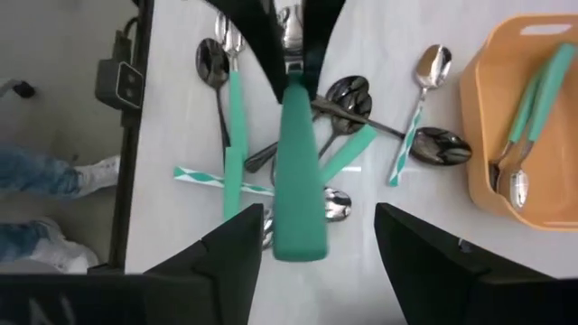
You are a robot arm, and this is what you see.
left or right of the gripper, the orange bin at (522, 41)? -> Right, as far as I can tell.
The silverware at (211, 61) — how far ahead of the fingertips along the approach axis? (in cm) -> 27 cm.
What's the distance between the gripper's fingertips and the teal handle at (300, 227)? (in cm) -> Distance is 2 cm.
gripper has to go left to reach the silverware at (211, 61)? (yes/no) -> Yes
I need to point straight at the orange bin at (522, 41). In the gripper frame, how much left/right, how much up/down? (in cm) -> Shift 25 cm right and 7 cm up.
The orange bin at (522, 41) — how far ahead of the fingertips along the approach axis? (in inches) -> Roughly 10 in ahead of the tips.
